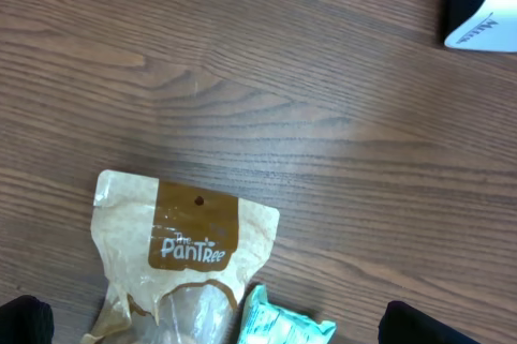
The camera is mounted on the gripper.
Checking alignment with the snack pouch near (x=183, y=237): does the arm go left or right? left
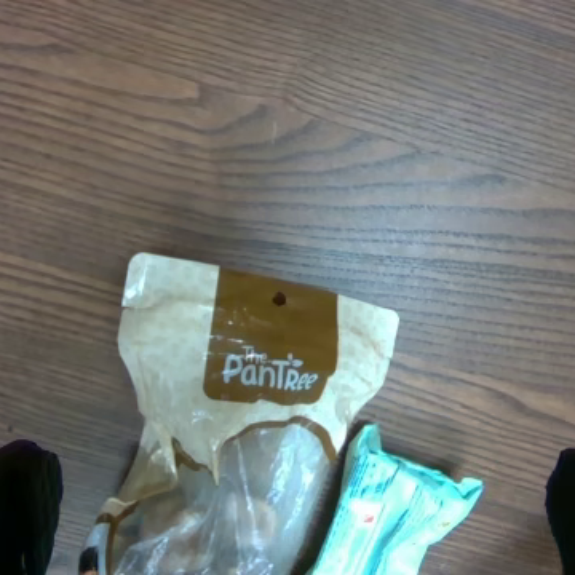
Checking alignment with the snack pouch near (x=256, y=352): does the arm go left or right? left
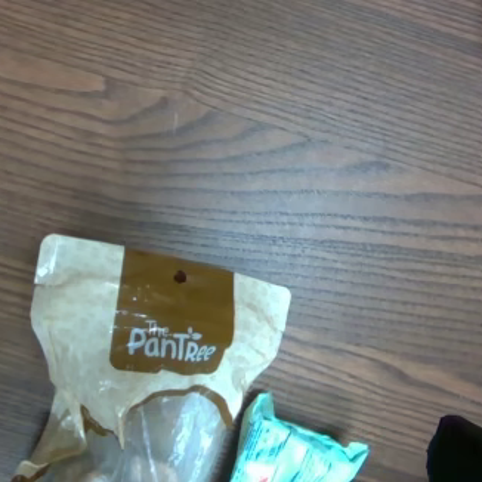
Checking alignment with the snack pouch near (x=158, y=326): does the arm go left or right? left
